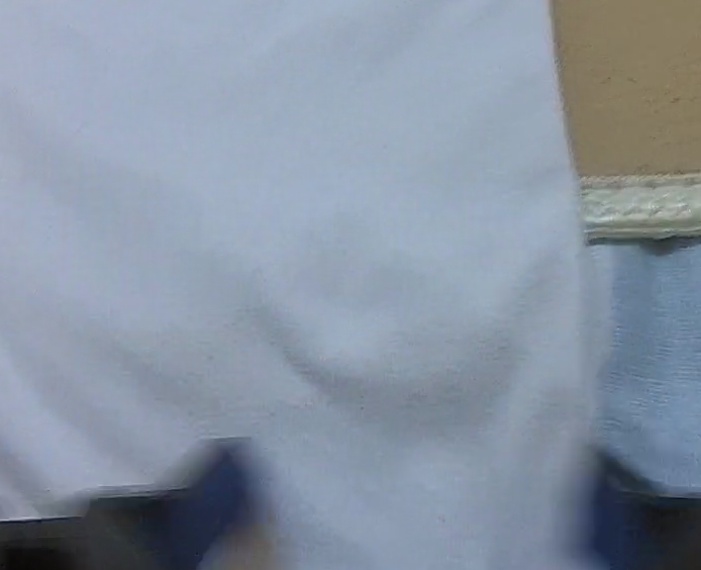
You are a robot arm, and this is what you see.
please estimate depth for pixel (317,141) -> approximately 19.6 centimetres
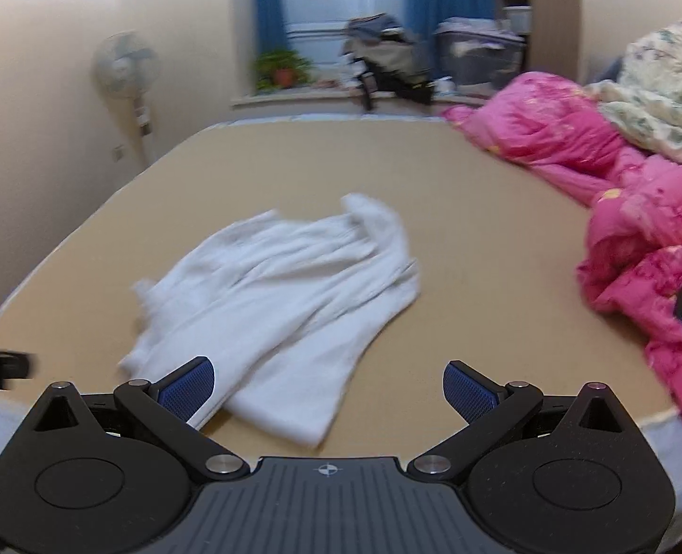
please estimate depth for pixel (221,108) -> approximately 193.7 centimetres
